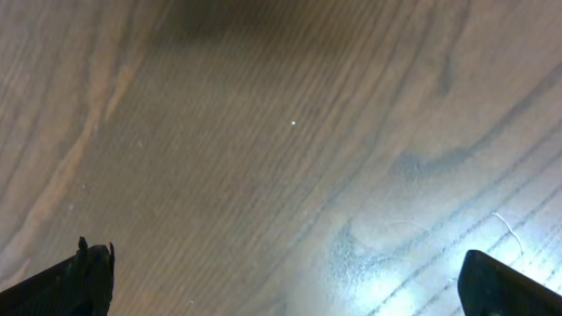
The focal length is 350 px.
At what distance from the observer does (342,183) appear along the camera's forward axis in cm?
23.0

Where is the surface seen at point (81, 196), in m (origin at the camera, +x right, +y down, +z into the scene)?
(-0.154, 0.030, 0.272)

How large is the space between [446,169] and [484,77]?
0.059 m

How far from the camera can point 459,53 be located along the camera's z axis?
204mm

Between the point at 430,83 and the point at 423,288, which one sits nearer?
the point at 430,83

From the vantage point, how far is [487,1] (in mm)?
197

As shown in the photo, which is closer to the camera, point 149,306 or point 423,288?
point 423,288

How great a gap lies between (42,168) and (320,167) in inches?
8.55

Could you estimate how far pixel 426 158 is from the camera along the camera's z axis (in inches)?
8.56

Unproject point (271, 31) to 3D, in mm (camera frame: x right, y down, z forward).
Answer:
(-6, -81, 224)

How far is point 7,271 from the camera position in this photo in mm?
298

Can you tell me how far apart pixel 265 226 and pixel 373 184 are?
79mm

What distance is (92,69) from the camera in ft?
0.831

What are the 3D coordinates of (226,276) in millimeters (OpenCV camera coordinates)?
(-40, 86, 258)

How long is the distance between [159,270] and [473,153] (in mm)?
234

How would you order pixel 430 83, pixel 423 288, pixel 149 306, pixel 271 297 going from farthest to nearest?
pixel 149 306 → pixel 271 297 → pixel 423 288 → pixel 430 83

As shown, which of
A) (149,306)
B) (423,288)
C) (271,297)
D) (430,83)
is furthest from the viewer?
(149,306)

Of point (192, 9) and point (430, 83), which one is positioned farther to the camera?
point (192, 9)

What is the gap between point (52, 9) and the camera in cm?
25.2

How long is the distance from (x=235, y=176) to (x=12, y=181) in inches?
7.42

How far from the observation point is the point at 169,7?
0.235 meters

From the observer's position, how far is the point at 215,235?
25.4 cm

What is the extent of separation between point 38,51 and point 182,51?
11.6cm
